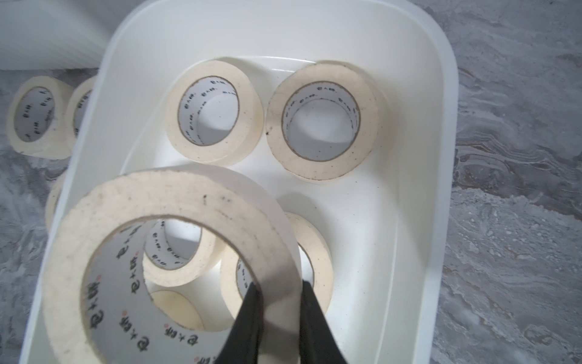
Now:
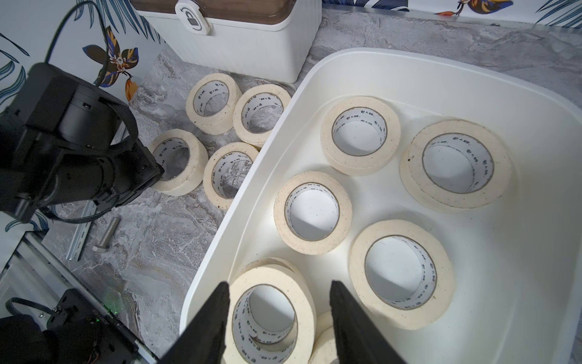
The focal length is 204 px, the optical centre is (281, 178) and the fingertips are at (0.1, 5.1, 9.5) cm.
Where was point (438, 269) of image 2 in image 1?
[314, 262]
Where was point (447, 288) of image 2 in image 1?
[325, 283]
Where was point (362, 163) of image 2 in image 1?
[217, 153]
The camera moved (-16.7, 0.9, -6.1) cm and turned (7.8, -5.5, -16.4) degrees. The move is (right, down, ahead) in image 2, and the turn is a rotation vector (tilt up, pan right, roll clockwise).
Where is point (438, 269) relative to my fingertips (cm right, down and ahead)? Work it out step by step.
Same point in image 1: (314, 262)
Lens distortion: small
With the camera's turn undone = (314, 262) rotated by (-7.8, 5.5, 16.4) degrees = (306, 307)
Shift in x = 306 - 438 = -132 px
Pixels from centre = 306 - 281 = 25 px
Depth = (focal length · move right - pixels from centre · move ahead) / shift = (204 · (-16.7) - 25 · (-6.1)) / (-132) = (-3406.8 - (-152.5)) / (-132) = -3254.3 / (-132) = 24.7 cm
Right of the camera ≈ 19.1 cm
Down from the camera ≈ 10.4 cm
Offset = (right, down, depth) - fingertips = (19.1, 10.4, 24.7) - (0.1, 5.1, 9.5) = (19.0, 5.3, 15.2) cm
If I closed now, would that point be between the fingertips? no
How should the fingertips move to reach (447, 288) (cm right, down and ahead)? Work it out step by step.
Same point in image 1: (325, 283)
Lens distortion: small
With the camera's turn undone = (325, 283) rotated by (-7.8, 5.5, 16.4) degrees = (311, 336)
Shift in x = 311 - 447 = -136 px
Pixels from centre = 311 - 281 = 30 px
Depth = (focal length · move right - pixels from centre · move ahead) / shift = (204 · (-16.7) - 30 · (-6.1)) / (-136) = (-3406.8 - (-183)) / (-136) = -3223.8 / (-136) = 23.7 cm
Right of the camera ≈ 19.3 cm
Down from the camera ≈ 12.0 cm
Offset = (right, down, depth) - fingertips = (19.3, 12.0, 23.7) - (0.1, 5.1, 9.5) = (19.2, 6.9, 14.2) cm
If I closed now, would that point be between the fingertips? no
